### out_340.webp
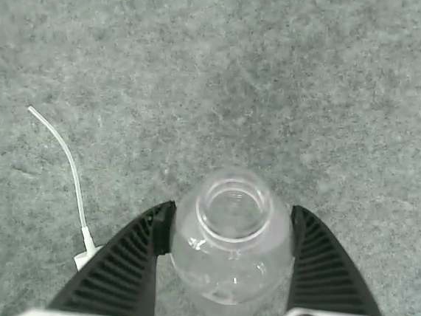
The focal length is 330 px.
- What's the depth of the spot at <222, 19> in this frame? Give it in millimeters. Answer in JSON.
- {"answer_mm": 243}
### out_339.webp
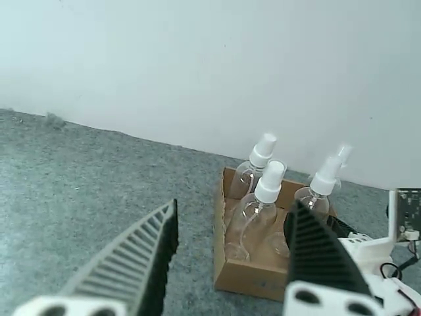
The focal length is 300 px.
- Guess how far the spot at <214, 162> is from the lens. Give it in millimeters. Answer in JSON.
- {"answer_mm": 519}
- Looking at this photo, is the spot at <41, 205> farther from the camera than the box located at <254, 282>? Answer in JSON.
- {"answer": true}
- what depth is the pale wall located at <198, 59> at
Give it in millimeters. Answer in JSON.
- {"answer_mm": 447}
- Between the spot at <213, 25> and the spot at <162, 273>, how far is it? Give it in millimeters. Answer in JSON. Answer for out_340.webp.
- {"answer_mm": 183}
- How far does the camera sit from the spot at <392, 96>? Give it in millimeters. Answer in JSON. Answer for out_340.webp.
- {"answer_mm": 243}
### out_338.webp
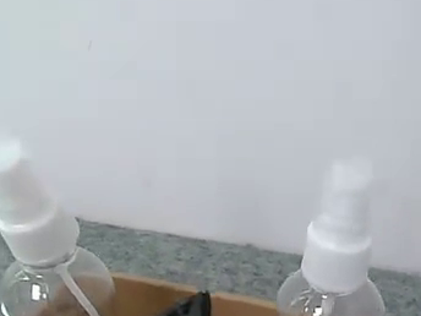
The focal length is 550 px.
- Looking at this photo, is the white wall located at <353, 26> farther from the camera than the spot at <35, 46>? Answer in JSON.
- {"answer": false}
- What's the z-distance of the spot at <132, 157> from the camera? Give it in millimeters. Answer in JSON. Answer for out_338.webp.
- {"answer_mm": 467}
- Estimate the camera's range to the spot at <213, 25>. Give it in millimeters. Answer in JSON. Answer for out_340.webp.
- {"answer_mm": 243}
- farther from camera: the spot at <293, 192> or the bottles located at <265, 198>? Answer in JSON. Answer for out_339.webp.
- {"answer": "spot at <293, 192>"}
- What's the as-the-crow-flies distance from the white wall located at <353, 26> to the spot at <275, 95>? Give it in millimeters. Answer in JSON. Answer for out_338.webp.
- {"answer_mm": 73}
